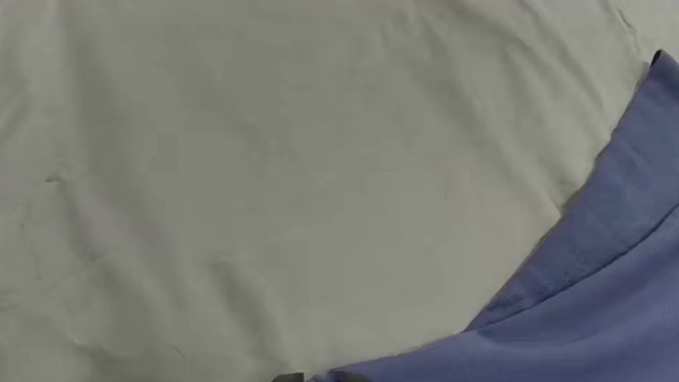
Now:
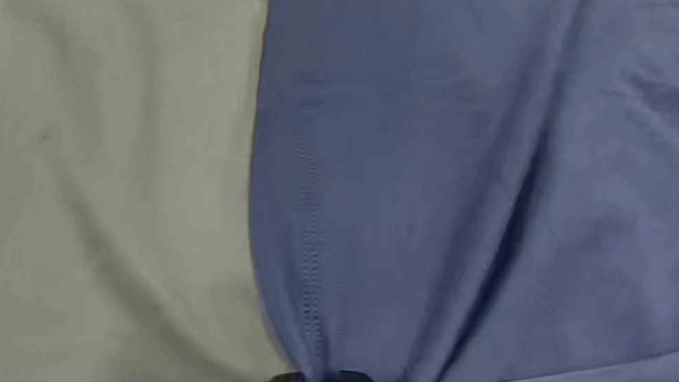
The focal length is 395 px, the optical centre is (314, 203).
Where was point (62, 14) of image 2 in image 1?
[171, 226]
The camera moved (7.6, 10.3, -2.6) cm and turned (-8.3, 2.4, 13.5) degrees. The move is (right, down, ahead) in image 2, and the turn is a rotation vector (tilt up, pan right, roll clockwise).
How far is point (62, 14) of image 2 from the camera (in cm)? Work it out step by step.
In image 1: (171, 226)
Lens distortion: too large to triangulate
Estimated depth: about 17.1 cm
